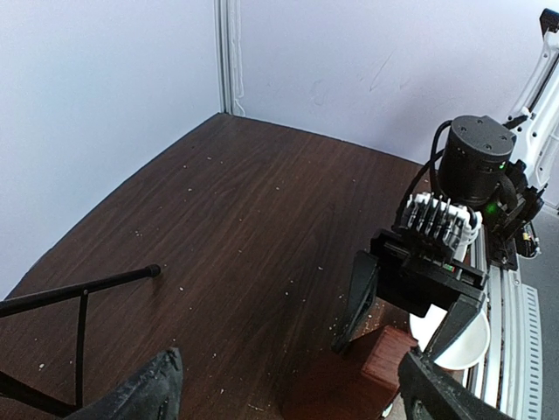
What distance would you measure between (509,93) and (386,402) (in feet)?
2.262

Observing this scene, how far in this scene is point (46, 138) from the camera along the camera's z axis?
373 mm

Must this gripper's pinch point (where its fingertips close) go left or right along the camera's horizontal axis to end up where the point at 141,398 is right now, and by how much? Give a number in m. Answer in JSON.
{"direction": "left", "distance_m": 0.042}

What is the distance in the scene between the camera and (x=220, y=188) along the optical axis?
55.9 centimetres

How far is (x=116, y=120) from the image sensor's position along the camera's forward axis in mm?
505

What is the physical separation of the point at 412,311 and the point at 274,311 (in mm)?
198

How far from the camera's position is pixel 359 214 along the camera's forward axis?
0.521 m

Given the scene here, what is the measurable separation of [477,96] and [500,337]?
51.2 cm

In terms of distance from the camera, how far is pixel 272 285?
409mm

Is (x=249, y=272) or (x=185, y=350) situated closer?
(x=185, y=350)

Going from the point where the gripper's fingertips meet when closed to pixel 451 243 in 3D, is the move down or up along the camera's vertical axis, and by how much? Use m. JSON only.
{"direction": "up", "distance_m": 0.038}

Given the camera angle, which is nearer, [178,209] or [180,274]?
[180,274]

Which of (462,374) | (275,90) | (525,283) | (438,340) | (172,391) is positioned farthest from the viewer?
(275,90)

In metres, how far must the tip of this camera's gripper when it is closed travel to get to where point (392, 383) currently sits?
0.082

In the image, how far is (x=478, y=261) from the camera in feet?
1.457

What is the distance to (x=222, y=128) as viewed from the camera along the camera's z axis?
738 mm

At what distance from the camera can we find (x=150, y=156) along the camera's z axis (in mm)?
628

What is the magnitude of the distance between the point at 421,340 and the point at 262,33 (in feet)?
2.479

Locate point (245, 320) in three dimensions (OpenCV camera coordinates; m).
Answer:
(-0.055, 0.134, 0.368)

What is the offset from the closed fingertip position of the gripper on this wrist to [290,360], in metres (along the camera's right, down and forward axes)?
(0.002, 0.121, 0.237)

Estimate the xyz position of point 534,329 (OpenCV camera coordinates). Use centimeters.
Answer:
(40.4, 18.1, 33.9)

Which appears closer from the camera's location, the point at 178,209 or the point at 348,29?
the point at 178,209

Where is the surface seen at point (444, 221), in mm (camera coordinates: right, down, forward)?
(84, 2, 144)

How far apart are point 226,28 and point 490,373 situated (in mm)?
928

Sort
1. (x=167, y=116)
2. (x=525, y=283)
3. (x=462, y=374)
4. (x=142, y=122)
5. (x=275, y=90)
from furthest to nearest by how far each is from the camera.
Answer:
(x=275, y=90), (x=167, y=116), (x=142, y=122), (x=525, y=283), (x=462, y=374)

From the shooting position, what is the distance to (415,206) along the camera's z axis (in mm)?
153

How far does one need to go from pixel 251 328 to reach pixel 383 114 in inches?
23.06
